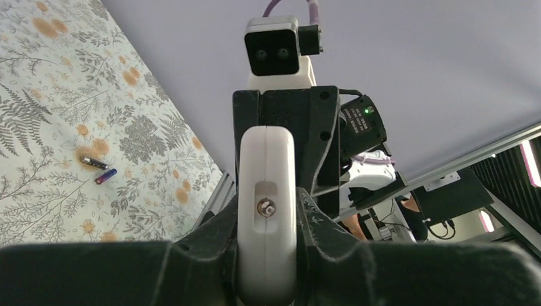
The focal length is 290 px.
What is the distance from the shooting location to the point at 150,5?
765 millimetres

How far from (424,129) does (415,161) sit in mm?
99

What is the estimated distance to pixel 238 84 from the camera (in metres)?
0.817

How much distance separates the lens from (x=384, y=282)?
34mm

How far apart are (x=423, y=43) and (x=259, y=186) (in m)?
0.801

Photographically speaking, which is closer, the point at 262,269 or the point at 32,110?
the point at 262,269

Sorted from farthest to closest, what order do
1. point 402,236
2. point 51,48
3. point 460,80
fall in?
1. point 402,236
2. point 460,80
3. point 51,48

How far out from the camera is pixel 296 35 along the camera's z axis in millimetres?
226

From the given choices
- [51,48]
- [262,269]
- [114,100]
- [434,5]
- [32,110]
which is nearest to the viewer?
[262,269]

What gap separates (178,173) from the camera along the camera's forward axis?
69.0cm

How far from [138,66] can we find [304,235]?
794 millimetres

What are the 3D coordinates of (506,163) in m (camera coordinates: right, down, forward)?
(2.975, 0.137, 3.554)

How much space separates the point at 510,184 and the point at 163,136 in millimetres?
4433

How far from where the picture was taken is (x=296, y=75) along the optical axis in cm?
24.9

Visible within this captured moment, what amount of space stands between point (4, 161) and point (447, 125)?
93.7cm

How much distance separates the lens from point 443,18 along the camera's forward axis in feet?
2.298

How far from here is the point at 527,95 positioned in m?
0.745

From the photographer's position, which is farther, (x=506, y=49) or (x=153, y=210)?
(x=506, y=49)

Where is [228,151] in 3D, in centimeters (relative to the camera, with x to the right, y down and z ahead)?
(-12.9, -0.4, 89.5)

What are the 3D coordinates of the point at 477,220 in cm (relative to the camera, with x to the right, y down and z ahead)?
(282.5, 91.6, 384.6)

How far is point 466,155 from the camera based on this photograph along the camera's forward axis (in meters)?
0.808

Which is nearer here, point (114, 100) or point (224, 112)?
point (114, 100)

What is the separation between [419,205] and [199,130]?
29.65 inches
